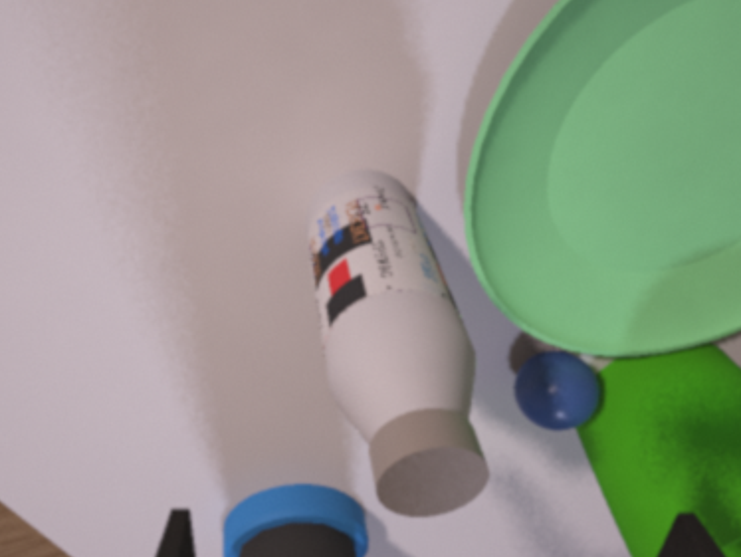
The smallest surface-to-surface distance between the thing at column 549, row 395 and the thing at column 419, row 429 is 9.1 cm.
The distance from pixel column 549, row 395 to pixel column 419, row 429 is 16.2 cm.
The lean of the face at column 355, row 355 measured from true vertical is 21 deg.
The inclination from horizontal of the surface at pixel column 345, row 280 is 90 deg.
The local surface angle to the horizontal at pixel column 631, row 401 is 86 deg.
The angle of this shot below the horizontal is 53 deg.
